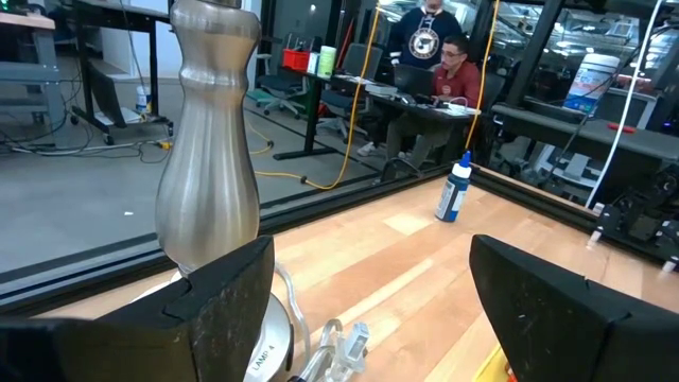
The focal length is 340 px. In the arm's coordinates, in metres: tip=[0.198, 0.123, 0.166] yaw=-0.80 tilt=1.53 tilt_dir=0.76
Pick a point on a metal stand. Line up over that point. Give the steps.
Metal stand: pixel (208, 138)
Where the gripper would land: below the picture
Error right in the picture ≈ -0.077 m
Error up in the picture ≈ 0.065 m
Picture right, in the arm's axes = (cos(yaw), sin(yaw)) = (cos(-0.80), sin(-0.80)) = (0.697, -0.717)
Picture up, in the arm's axes = (-sin(yaw), cos(yaw)) = (0.717, 0.697)
Move = error right * picture right + error up * picture up = -0.077 * (0.697, -0.717) + 0.065 * (0.717, 0.697) = (-0.007, 0.101) m
Goal = tip + move = (0.198, 0.123) + (-0.007, 0.101) = (0.191, 0.224) m
Length of the move = sqrt((-0.007)^2 + 0.101^2) = 0.101 m
Lined up before moving (within 0.02 m)? 0.101 >= 0.02, so no
